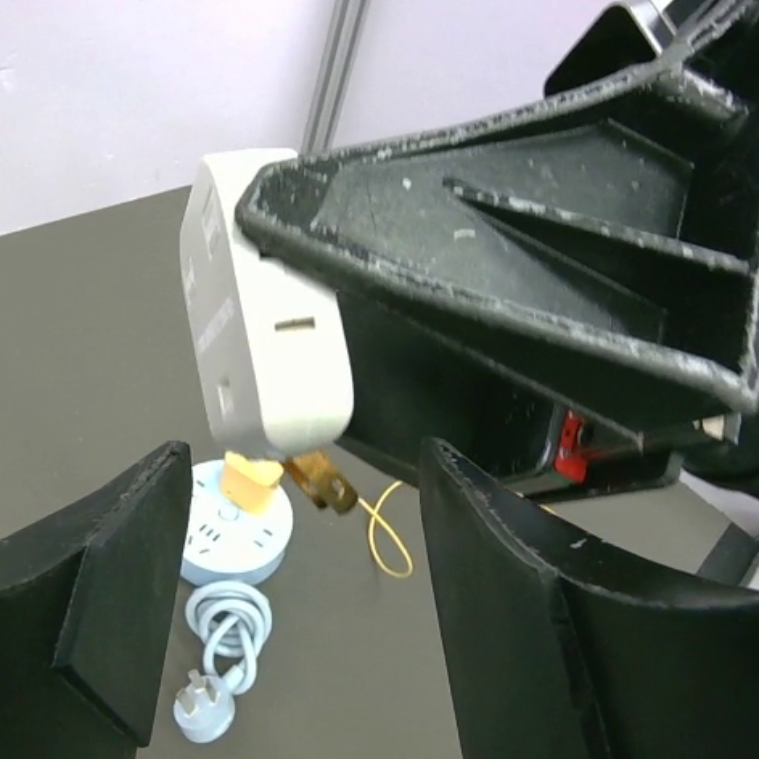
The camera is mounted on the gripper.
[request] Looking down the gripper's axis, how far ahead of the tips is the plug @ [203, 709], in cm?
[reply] 0.9 cm
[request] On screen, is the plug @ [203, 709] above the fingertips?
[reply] no
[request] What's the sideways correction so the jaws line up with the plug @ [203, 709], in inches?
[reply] left: 2.4 in
